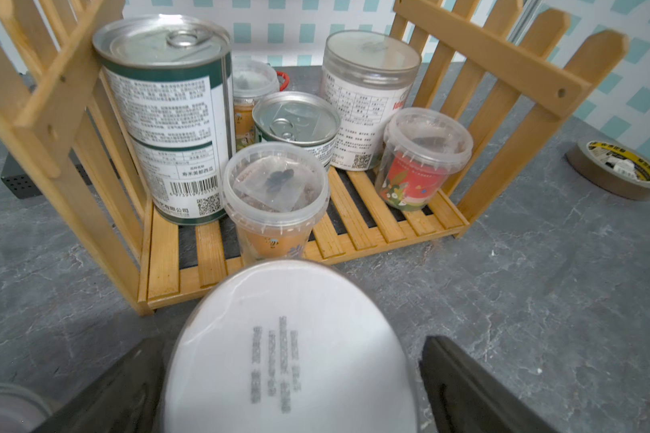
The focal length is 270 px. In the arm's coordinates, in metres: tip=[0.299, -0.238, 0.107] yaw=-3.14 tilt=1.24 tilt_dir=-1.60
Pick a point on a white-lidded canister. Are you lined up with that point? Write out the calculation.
White-lidded canister: pixel (284, 393)
Going straight down, the gripper lands at: (289, 353)
Error right in the picture ~ -0.002 m
Error up in the picture ~ -0.011 m
Picture right, in the arm's axes = (cos(yaw), sin(yaw)) = (cos(-3.14), sin(-3.14)) = (-1.000, -0.002)
Picture up, in the arm's axes = (-sin(yaw), cos(yaw)) = (0.002, -1.000)
Move = error right * picture right + error up * picture up = -0.002 * (-1.000, -0.002) + (-0.011) * (0.002, -1.000) = (0.002, 0.011) m
Target = tip + move = (0.299, -0.238) + (0.002, 0.011) = (0.301, -0.227) m
Length of the move = sqrt(0.002**2 + 0.011**2) = 0.011 m
Lined up (within 0.02 m)? 0.011 < 0.02, so yes
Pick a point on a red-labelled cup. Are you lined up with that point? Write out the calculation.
Red-labelled cup: pixel (426, 152)
Going straight down, the gripper lands at: (289, 353)
Error right in the picture ~ 0.102 m
Error up in the picture ~ 0.135 m
Picture right, in the arm's axes = (cos(yaw), sin(yaw)) = (cos(-3.14), sin(-3.14)) = (-1.000, -0.002)
Picture up, in the arm's axes = (-sin(yaw), cos(yaw)) = (0.002, -1.000)
Move = error right * picture right + error up * picture up = 0.102 * (-1.000, -0.002) + 0.135 * (0.002, -1.000) = (-0.102, -0.135) m
Target = tip + move = (0.299, -0.238) + (-0.102, -0.135) = (0.197, -0.373) m
Length of the move = sqrt((-0.102)**2 + (-0.135)**2) = 0.169 m
Lined up (within 0.02 m)? 0.169 >= 0.02, so no
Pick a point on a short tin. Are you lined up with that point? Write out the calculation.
Short tin: pixel (296, 121)
Going straight down, the gripper lands at: (289, 353)
Error right in the picture ~ 0.007 m
Error up in the picture ~ 0.172 m
Picture right, in the arm's axes = (cos(yaw), sin(yaw)) = (cos(-3.14), sin(-3.14)) = (-1.000, -0.002)
Picture up, in the arm's axes = (-sin(yaw), cos(yaw)) = (0.002, -1.000)
Move = error right * picture right + error up * picture up = 0.007 * (-1.000, -0.002) + 0.172 * (0.002, -1.000) = (-0.007, -0.172) m
Target = tip + move = (0.299, -0.238) + (-0.007, -0.172) = (0.292, -0.410) m
Length of the move = sqrt((-0.007)**2 + (-0.172)**2) = 0.172 m
Lined up (within 0.02 m)? 0.172 >= 0.02, so no
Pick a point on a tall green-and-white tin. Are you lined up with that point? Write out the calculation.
Tall green-and-white tin: pixel (167, 127)
Going straight down, the gripper lands at: (289, 353)
Error right in the picture ~ -0.071 m
Error up in the picture ~ 0.104 m
Picture right, in the arm's axes = (cos(yaw), sin(yaw)) = (cos(-3.14), sin(-3.14)) = (-1.000, -0.002)
Picture up, in the arm's axes = (-sin(yaw), cos(yaw)) = (0.002, -1.000)
Move = error right * picture right + error up * picture up = -0.071 * (-1.000, -0.002) + 0.104 * (0.002, -1.000) = (0.071, -0.104) m
Target = tip + move = (0.299, -0.238) + (0.071, -0.104) = (0.370, -0.342) m
Length of the move = sqrt(0.071**2 + (-0.104)**2) = 0.126 m
Lined up (within 0.02 m)? 0.126 >= 0.02, so no
